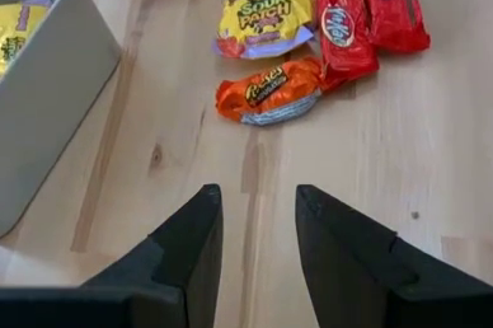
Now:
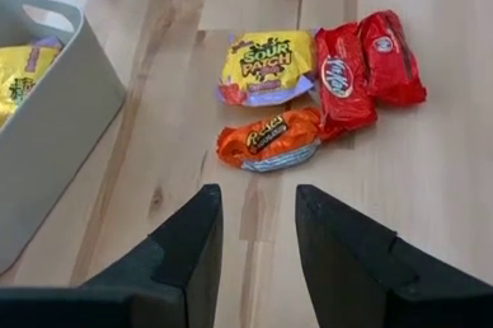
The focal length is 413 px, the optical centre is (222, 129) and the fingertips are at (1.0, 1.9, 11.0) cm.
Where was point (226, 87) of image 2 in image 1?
[224, 40]
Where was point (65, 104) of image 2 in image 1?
[58, 62]
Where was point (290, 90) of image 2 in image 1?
[289, 41]
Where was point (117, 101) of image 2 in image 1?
[112, 58]
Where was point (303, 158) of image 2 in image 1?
[303, 109]
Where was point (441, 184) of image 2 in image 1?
[444, 131]
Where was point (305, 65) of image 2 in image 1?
[305, 15]
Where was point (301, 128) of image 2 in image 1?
[302, 79]
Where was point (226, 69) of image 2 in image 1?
[224, 22]
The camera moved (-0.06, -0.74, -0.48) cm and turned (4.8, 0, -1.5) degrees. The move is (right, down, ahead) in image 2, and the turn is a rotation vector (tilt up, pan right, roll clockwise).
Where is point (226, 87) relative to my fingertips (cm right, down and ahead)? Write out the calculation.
Match in image 1: (224, 40)
Lens distortion: small
With the camera's turn undone = (224, 40) rotated by (-4.8, 0, 1.5) degrees = (226, 76)
Parallax in y = 76 - 87 = -11 px
Pixels from centre = 76 - 129 = -53 px
Depth = (focal length · move down - pixels from centre · move ahead) / parallax = (413 · (-0.74) - (-53) · (-0.48)) / (-11) = (-305.62 - 25.44) / (-11) = -331.06 / (-11) = 30.1 cm
Right of the camera = (x - centre x) · depth / focal length = (226 - 222) · 30.1 / 413 = 0.3 cm
Down from the camera = (y - centre y) · depth / focal length = (87 - 129) · 30.1 / 413 = -3.1 cm
Offset = (right, down, depth) - fingertips = (0.3, -3.1, 30.1) - (1.0, 1.9, 11.0) = (-0.7, -5.0, 19.1) cm
Between the fingers? no
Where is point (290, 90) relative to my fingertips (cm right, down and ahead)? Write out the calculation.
Match in image 1: (289, 41)
Lens distortion: small
With the camera's turn undone = (289, 41) rotated by (-4.8, 0, 1.5) degrees = (290, 78)
Parallax in y = 78 - 90 = -12 px
Pixels from centre = 78 - 129 = -51 px
Depth = (focal length · move down - pixels from centre · move ahead) / parallax = (413 · (-0.74) - (-51) · (-0.48)) / (-12) = (-305.62 - 24.48) / (-12) = -330.1 / (-12) = 27.5 cm
Right of the camera = (x - centre x) · depth / focal length = (290 - 222) · 27.5 / 413 = 4.5 cm
Down from the camera = (y - centre y) · depth / focal length = (90 - 129) · 27.5 / 413 = -2.6 cm
Offset = (right, down, depth) - fingertips = (4.5, -2.6, 27.5) - (1.0, 1.9, 11.0) = (3.5, -4.5, 16.5) cm
Between the fingers? no
